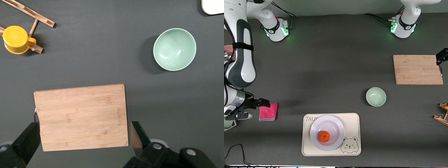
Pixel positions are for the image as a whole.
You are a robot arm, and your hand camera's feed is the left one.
Do you know how far the fingertips are from the board at column 81, row 116?
[a] 42.4 centimetres [b] 27.9 centimetres
a

